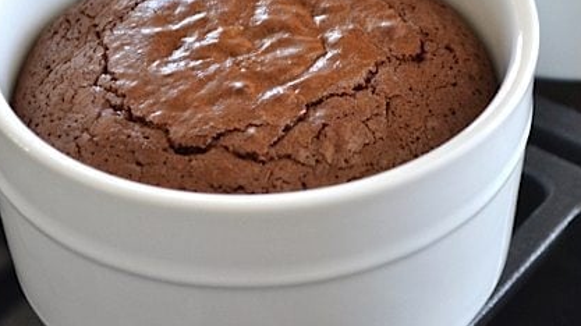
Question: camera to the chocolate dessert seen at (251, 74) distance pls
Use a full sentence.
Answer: The estimated depth of the chocolate dessert seen at (251, 74) from the camera is 16.6 inches.

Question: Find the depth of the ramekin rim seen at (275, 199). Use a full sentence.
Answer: The ramekin rim seen at (275, 199) lies at roughly 15.1 inches from the camera.

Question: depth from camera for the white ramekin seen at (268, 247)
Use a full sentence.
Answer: Along the camera's viewing axis, the white ramekin seen at (268, 247) is 15.3 inches out.

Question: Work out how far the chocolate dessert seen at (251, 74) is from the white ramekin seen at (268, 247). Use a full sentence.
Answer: The white ramekin seen at (268, 247) lies at a distance from the chocolate dessert seen at (251, 74) of about 1.7 inches.

